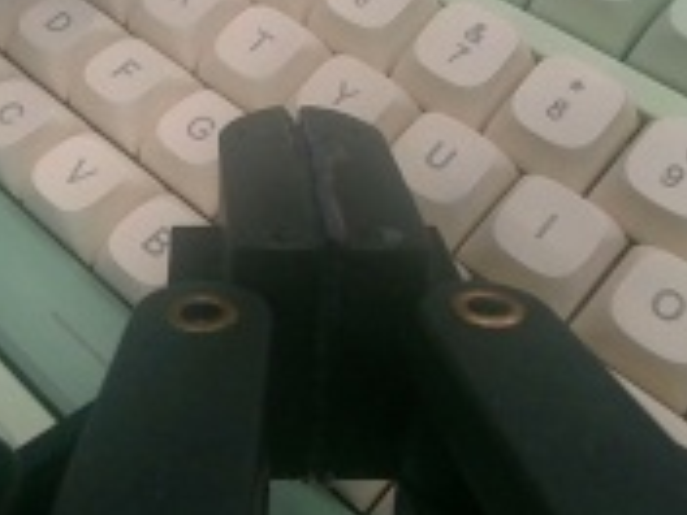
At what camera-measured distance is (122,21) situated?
15.3 cm

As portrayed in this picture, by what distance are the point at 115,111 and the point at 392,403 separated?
8.5 centimetres

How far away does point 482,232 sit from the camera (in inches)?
5.02

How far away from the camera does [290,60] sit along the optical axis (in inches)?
5.55

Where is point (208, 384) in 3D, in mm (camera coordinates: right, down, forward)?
(-9, 8, 57)

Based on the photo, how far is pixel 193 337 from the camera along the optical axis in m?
0.062

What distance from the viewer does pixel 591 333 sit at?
122 millimetres

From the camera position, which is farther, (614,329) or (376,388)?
(614,329)

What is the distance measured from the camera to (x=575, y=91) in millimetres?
133

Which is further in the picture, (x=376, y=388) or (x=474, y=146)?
(x=474, y=146)

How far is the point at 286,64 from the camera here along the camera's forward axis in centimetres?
14.1

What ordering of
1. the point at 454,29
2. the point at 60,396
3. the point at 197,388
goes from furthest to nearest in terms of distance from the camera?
the point at 454,29 → the point at 60,396 → the point at 197,388

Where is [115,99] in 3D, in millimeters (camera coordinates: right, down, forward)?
(-39, -27, 139)

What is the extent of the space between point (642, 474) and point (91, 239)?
0.314 feet

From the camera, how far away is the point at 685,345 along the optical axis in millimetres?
119

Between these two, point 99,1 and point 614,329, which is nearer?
point 614,329

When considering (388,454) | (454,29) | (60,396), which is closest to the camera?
(388,454)

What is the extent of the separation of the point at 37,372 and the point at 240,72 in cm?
5.9

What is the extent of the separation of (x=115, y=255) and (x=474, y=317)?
2.88 inches

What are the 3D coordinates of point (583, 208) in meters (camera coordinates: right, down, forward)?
(0.034, -0.007, 0.127)

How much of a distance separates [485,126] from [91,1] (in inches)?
3.07

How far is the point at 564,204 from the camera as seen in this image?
128 mm
